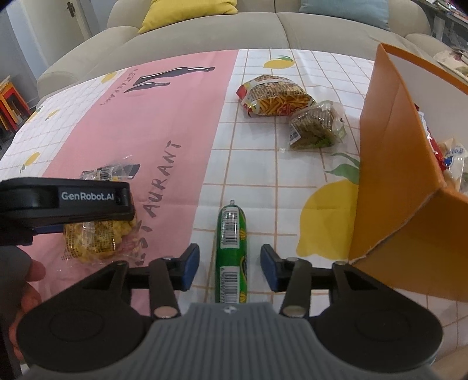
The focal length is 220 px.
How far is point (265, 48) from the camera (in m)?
0.44
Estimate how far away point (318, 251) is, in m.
0.16
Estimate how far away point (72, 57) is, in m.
0.61
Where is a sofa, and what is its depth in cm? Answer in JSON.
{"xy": [205, 38], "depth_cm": 50.3}
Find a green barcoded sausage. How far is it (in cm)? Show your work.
Position in the image: (232, 251)
Endpoints: (216, 251), (246, 251)
Span in pixels = 246 - 216 = 30 px
Actual span ≈ 1.9 cm
Depth = focal length * actual span / span in pixels = 220 * 1.9 / 30 = 13.9 cm
